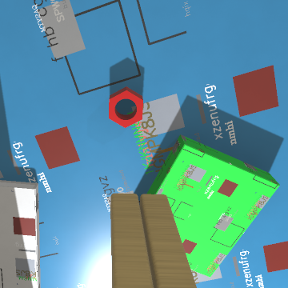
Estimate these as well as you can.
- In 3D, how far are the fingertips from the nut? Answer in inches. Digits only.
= 7.0
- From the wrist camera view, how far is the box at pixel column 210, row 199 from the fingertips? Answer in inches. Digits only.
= 8.1
